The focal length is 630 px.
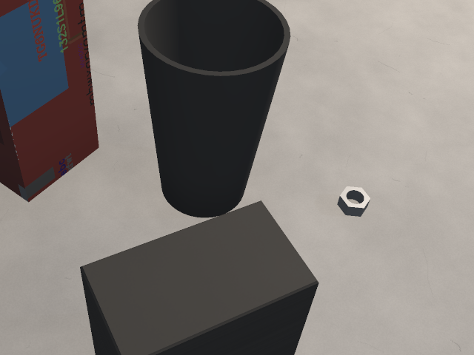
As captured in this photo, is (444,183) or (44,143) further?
(444,183)

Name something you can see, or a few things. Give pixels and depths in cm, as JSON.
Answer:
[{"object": "nut", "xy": [356, 196], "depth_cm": 38.3}]

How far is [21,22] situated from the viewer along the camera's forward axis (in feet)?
0.949

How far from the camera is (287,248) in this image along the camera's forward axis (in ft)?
0.828

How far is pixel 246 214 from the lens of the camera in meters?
0.262

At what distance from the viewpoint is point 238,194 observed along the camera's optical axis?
36.4 centimetres

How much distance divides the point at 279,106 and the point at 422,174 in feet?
0.349

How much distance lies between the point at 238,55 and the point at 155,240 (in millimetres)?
135

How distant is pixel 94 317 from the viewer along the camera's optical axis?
0.248 m

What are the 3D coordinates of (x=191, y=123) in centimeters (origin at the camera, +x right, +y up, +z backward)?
(-2.2, 2.6, -30.1)

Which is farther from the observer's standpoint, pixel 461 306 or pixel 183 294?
pixel 461 306

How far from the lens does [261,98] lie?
0.300 metres

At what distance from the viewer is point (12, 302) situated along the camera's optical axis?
320mm

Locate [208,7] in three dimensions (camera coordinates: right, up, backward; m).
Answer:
(-0.015, 0.088, -0.327)

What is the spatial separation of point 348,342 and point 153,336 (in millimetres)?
135

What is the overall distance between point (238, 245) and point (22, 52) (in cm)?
14.3

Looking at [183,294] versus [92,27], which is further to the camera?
[92,27]

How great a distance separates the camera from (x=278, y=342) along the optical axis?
0.269m
